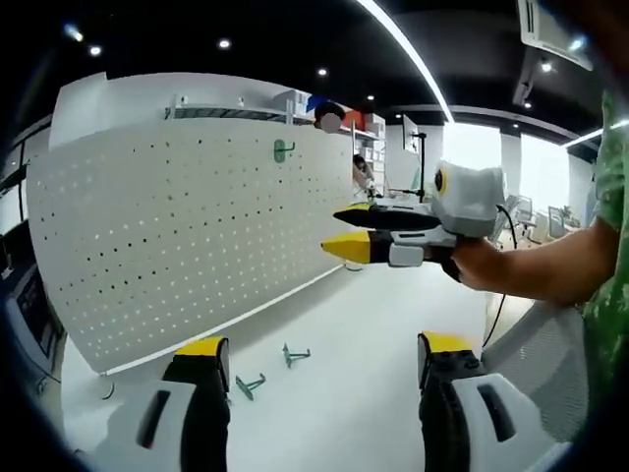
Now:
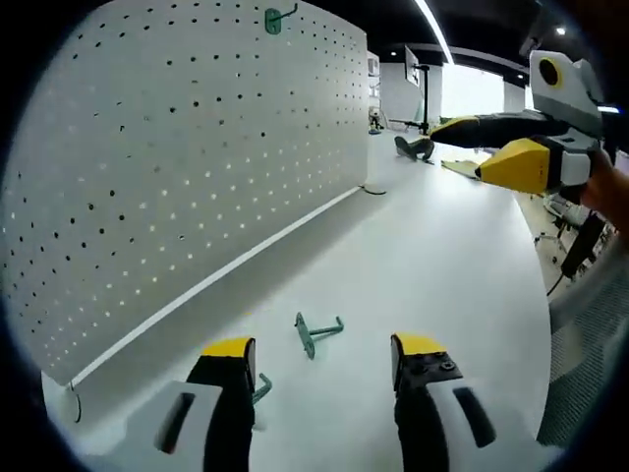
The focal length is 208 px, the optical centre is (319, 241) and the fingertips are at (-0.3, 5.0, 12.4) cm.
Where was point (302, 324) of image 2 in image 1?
[286, 349]
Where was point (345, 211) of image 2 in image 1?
[329, 284]
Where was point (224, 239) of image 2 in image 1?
[224, 297]
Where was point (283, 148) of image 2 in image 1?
[281, 234]
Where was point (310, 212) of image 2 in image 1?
[303, 282]
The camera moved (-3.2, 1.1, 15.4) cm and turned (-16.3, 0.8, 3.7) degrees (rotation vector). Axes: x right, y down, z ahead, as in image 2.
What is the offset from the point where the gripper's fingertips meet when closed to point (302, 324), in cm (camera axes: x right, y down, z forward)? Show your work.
In image 1: (286, 349)
Lens distortion: too large to triangulate
Depth by eye: about 17.4 cm
Right of the camera: about -1.5 cm
Down from the camera: about 7.4 cm
From the fingertips = (right, down, depth) - fingertips = (-1.5, 7.4, 17.4) - (-0.3, 5.0, 12.4) = (-1.2, 2.4, 5.0) cm
Between the fingers? no
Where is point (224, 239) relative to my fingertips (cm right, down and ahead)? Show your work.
In image 1: (224, 297)
Lens distortion: small
Corrected for the turn = (224, 297) rotated by (16.3, -0.8, -3.7) degrees = (226, 243)
Disparity in y = 243 - 239 = 4 px, too small to triangulate
Depth by eye: about 23.3 cm
Right of the camera: about -11.5 cm
Down from the camera: about -0.2 cm
From the fingertips = (right, down, depth) - fingertips = (-11.5, -0.2, 23.3) - (-0.3, 5.0, 12.4) = (-11.2, -5.2, 10.9) cm
Between the fingers? no
